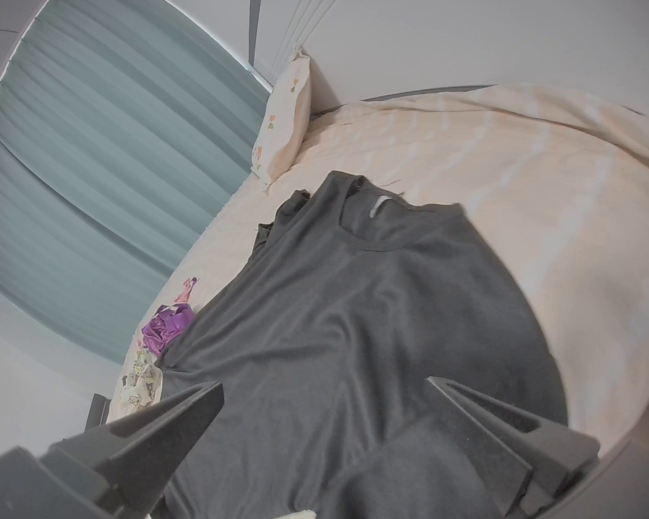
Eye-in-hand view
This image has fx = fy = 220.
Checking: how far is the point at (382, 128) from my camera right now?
0.394m.
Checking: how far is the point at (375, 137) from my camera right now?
0.391m.
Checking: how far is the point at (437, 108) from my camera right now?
0.286m.
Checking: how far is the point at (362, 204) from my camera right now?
0.275m.
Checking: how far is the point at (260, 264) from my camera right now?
0.360m.
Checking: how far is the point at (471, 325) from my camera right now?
0.120m.
